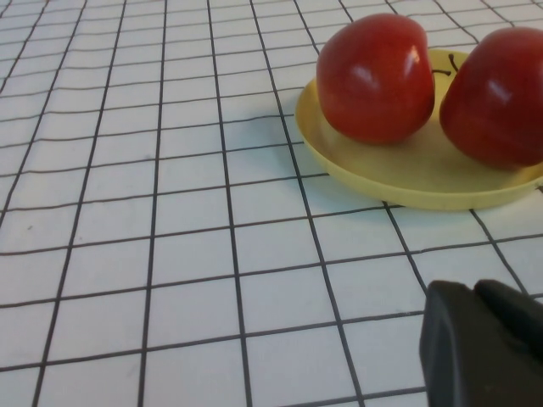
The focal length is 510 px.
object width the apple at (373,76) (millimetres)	71
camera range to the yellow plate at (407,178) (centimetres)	33
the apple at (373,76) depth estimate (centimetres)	31
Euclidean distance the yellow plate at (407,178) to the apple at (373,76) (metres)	0.07
